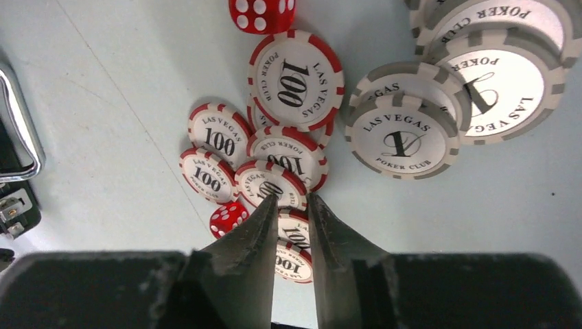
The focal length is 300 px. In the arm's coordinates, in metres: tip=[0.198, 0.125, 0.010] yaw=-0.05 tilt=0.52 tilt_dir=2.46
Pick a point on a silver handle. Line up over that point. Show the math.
Silver handle: at (18, 114)
Going straight down, the gripper lands at: (292, 200)
Error right in the image ≈ -0.212 m
Error up in the image ≈ 0.014 m
Image right, in the arm's axes = (cos(yaw), sin(yaw)) = (cos(-0.05), sin(-0.05)) = (0.999, -0.050)
Image up, in the arm's axes = (-sin(yaw), cos(yaw)) = (0.050, 0.999)
Move = error right × image right + error up × image up = -0.212 × (0.999, -0.050) + 0.014 × (0.050, 0.999) = (-0.211, 0.025) m
New position = tip + move = (0.198, 0.125) + (-0.211, 0.025) = (-0.013, 0.150) m
Length of the move = √((-0.211)² + 0.025²) = 0.212 m
Already lined up (within 0.02 m)? 0.212 ≥ 0.02, so no
